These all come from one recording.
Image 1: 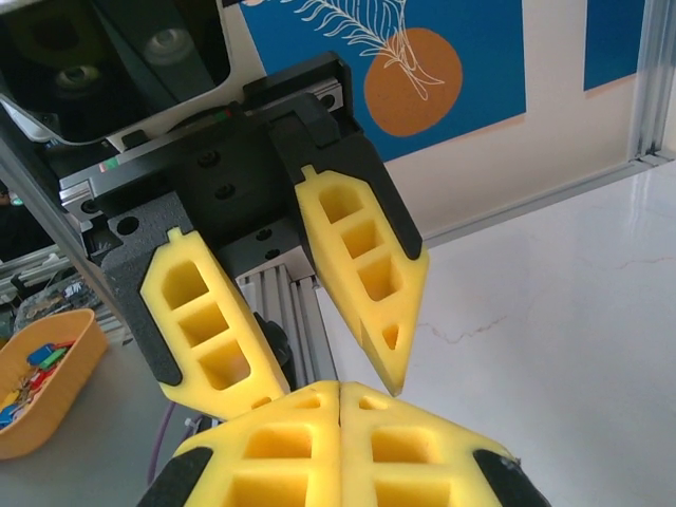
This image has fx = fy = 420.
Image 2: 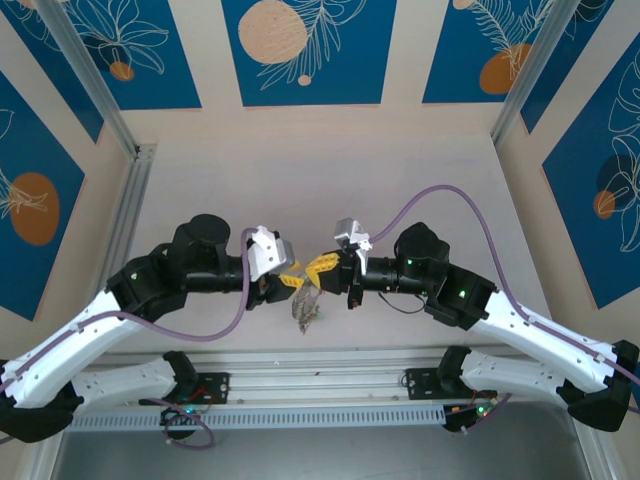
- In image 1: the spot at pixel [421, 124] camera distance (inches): 27
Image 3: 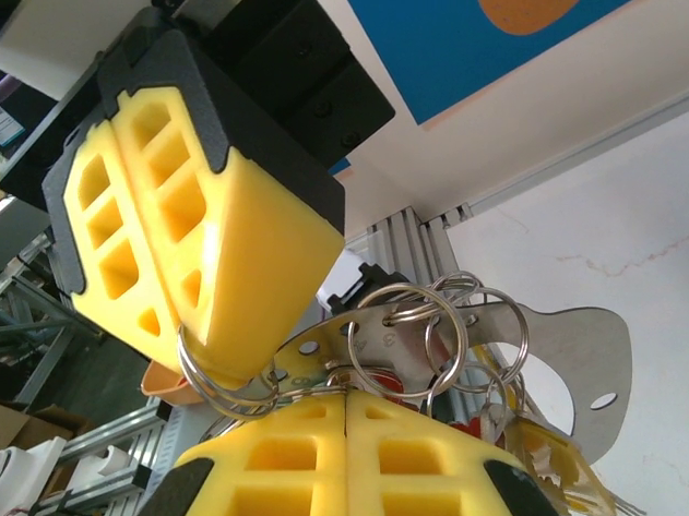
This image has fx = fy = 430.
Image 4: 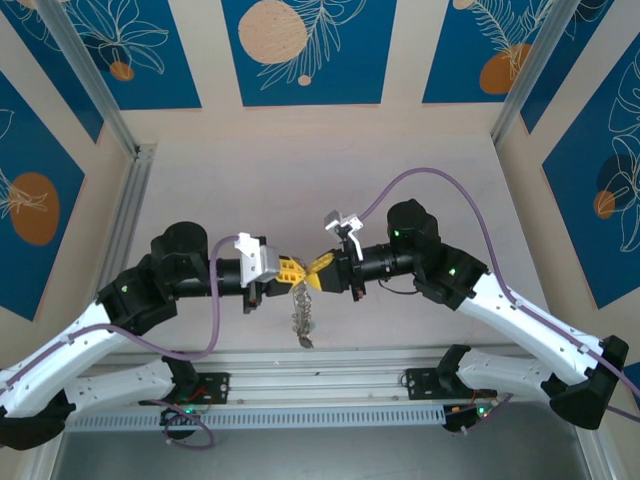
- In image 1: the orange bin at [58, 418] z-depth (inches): 24
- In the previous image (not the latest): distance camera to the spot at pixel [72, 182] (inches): 4
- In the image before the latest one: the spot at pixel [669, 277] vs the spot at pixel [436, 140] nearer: spot at pixel [669, 277]
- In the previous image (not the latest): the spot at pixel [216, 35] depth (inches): 5
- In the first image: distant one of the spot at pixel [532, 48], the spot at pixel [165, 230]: spot at pixel [532, 48]
